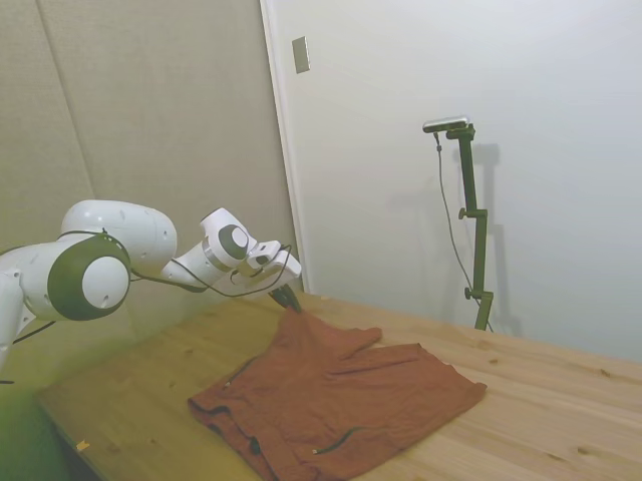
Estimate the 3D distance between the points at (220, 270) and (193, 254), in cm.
7.2
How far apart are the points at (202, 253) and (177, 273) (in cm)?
6.9
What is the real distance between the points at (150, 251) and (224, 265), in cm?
23.4
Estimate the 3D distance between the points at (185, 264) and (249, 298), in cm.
24.0
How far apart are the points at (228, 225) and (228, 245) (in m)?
0.07
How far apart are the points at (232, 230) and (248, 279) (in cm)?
19.0
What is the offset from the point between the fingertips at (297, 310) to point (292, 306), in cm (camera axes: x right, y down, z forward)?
-1.2, -1.4, -1.9
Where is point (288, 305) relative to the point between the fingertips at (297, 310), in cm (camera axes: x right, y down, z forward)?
-2.3, -1.6, -1.6
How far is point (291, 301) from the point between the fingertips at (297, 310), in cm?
4.3
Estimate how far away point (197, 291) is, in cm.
91.9
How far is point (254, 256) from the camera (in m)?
0.97
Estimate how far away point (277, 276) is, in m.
1.00
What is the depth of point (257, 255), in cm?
97.4
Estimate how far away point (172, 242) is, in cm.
70.2
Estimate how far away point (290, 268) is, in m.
0.97
